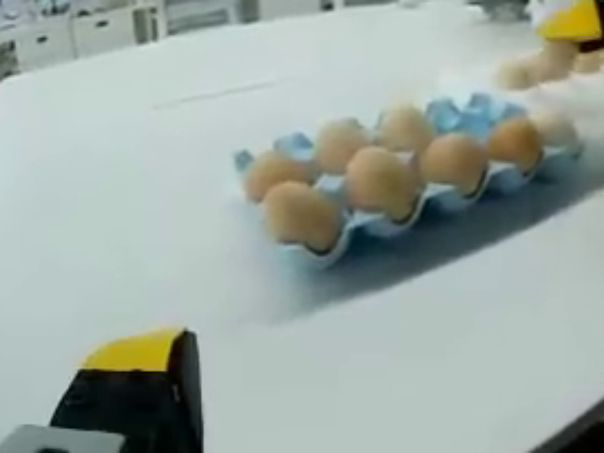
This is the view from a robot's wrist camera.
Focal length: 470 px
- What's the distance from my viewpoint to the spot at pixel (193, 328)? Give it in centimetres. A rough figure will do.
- About 27 centimetres from the camera.
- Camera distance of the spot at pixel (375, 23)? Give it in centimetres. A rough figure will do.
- 98 centimetres or so.
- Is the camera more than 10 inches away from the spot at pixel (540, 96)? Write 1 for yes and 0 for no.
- 1
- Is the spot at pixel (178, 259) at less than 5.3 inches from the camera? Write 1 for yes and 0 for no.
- 0
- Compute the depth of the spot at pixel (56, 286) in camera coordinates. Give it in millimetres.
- It's about 310 millimetres away.
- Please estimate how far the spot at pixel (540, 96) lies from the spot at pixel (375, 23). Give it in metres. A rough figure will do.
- It's about 0.69 metres.
